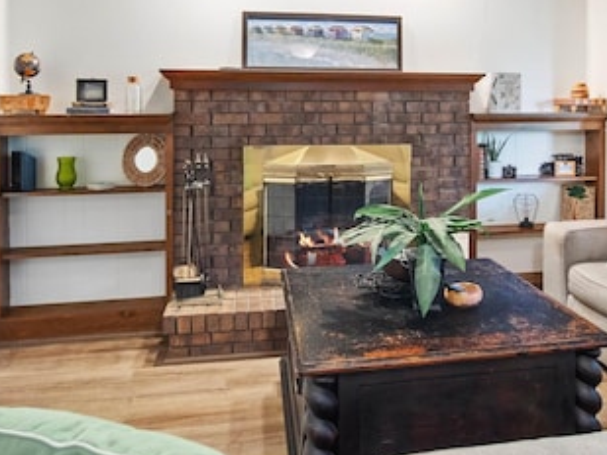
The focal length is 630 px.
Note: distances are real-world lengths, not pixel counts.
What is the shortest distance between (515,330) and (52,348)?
269 centimetres

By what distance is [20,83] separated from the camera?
3828 mm

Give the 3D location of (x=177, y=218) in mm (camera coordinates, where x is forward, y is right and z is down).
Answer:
(3874, -731, -70)

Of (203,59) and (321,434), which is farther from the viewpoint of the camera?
(203,59)

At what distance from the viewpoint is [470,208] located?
415 cm

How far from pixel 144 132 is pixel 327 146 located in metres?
1.09

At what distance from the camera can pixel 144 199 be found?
3989 millimetres

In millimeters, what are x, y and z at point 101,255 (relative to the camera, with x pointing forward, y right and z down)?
(4012, -1198, 147)

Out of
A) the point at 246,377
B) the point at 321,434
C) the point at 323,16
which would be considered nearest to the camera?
the point at 321,434

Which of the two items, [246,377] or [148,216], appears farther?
[148,216]

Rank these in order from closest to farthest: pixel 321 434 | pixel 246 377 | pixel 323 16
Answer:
pixel 321 434 → pixel 246 377 → pixel 323 16

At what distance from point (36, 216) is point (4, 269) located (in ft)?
1.11

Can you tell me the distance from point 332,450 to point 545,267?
2028mm

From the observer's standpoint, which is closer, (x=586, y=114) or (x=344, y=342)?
(x=344, y=342)

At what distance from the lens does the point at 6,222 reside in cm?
390

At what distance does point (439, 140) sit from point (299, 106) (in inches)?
36.8

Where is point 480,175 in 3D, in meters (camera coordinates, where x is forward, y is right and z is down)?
(4.21, 1.21, -0.36)

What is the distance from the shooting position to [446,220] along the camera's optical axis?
7.38ft

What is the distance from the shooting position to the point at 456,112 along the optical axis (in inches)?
157

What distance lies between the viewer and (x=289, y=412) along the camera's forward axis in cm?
262

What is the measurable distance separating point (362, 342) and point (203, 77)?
7.14ft

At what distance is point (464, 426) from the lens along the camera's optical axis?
2.04 m

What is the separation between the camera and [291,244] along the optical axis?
13.1ft
